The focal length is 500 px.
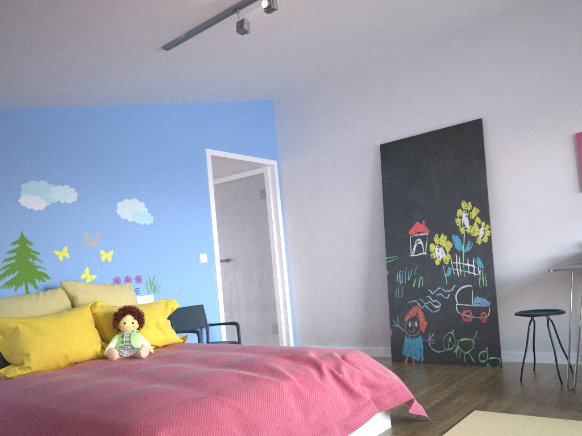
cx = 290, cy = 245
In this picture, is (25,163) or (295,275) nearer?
(25,163)

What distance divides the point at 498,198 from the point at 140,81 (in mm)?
2926

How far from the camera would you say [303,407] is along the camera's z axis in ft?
7.06

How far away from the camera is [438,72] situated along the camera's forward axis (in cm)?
443

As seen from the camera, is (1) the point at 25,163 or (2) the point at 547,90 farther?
(2) the point at 547,90

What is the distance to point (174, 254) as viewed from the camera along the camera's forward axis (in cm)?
437

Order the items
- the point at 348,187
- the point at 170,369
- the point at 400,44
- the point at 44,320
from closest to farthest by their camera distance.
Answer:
the point at 170,369 < the point at 44,320 < the point at 400,44 < the point at 348,187

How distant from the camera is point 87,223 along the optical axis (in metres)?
3.78

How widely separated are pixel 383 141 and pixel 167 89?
204 centimetres

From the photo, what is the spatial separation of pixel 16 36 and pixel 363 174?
3300 mm

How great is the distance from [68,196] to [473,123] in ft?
10.7

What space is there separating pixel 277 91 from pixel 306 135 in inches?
21.3

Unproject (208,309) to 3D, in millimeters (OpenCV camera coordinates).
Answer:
(-752, 587, 4605)

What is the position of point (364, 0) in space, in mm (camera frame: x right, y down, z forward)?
(430, -1434, 2938)

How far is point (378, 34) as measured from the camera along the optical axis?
12.5 feet

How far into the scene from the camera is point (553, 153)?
3.86m

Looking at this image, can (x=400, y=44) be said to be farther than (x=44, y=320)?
Yes

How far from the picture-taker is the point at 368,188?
193 inches

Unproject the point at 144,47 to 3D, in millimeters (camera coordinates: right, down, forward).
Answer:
(-824, -1118, 2834)

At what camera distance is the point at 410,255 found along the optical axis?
448 cm

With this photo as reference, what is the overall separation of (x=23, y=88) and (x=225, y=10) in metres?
1.40

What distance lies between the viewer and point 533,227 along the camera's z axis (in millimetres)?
3958

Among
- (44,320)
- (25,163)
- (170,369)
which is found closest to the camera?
(170,369)
